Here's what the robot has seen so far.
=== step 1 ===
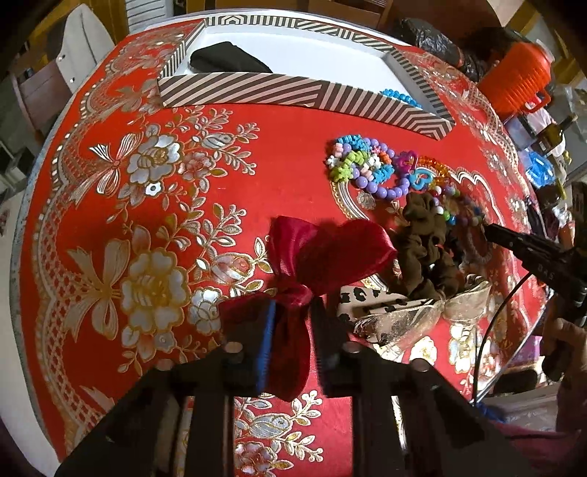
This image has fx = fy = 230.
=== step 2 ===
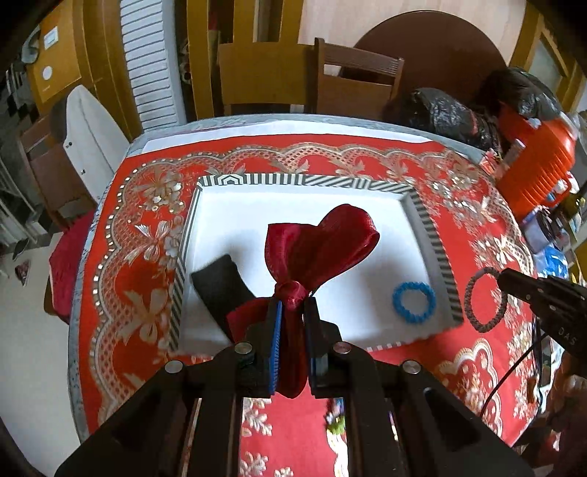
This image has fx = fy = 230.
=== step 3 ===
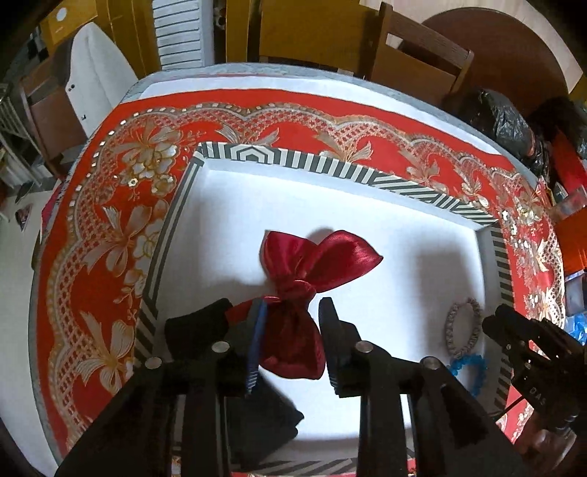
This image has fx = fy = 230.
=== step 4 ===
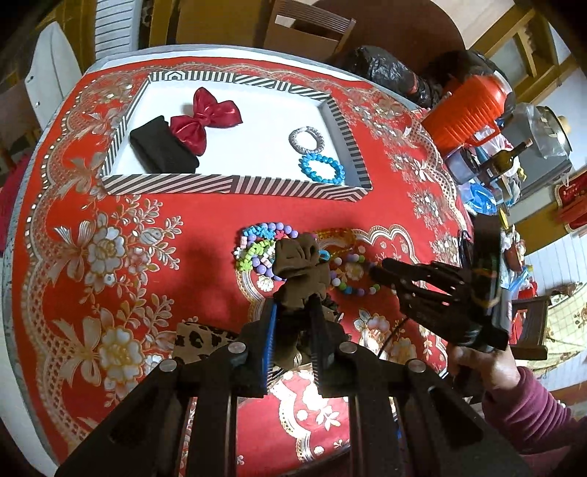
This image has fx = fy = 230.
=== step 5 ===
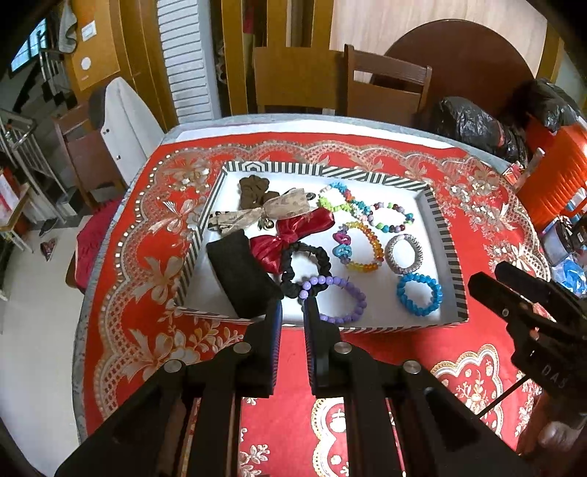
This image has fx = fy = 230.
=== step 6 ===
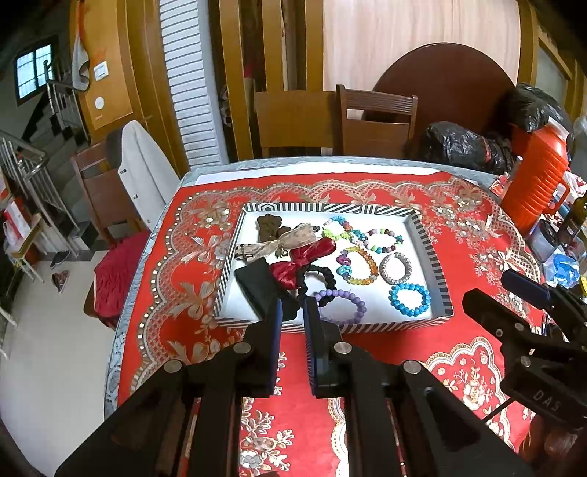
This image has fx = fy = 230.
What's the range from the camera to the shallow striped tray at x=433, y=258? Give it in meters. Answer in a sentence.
The shallow striped tray at x=433, y=258 has a depth from the camera of 0.323 m.
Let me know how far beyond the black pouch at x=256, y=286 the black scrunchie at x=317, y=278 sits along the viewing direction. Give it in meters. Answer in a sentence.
The difference in camera distance, the black scrunchie at x=317, y=278 minus the black pouch at x=256, y=286, is 0.045 m.
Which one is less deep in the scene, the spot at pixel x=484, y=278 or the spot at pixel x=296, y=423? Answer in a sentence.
Between the spot at pixel x=296, y=423 and the spot at pixel x=484, y=278, the nearer to the camera turns out to be the spot at pixel x=296, y=423.
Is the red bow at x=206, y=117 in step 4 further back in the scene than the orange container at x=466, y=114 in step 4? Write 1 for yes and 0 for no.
0
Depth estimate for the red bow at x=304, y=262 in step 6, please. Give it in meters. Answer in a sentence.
The camera sees the red bow at x=304, y=262 in step 6 at a depth of 0.336 m.
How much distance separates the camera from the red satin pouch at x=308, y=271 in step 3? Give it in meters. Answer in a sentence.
The depth of the red satin pouch at x=308, y=271 in step 3 is 0.152 m.
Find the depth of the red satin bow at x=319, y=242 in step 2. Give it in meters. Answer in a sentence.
The range from the camera to the red satin bow at x=319, y=242 in step 2 is 0.138 m.
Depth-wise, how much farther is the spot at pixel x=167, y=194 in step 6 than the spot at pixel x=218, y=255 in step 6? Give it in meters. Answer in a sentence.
Subtracting the depth of the spot at pixel x=218, y=255 in step 6 from that of the spot at pixel x=167, y=194 in step 6 gives 0.454 m.
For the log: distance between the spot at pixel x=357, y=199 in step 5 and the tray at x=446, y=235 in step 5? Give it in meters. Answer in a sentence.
The distance separating the spot at pixel x=357, y=199 in step 5 and the tray at x=446, y=235 in step 5 is roughly 0.146 m.
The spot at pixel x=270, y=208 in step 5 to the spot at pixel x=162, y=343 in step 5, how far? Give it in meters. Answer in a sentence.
Going straight from the spot at pixel x=270, y=208 in step 5 to the spot at pixel x=162, y=343 in step 5 covers 0.210 m.
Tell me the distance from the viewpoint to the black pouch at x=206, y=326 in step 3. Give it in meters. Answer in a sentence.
The black pouch at x=206, y=326 in step 3 appears at a camera distance of 0.121 m.
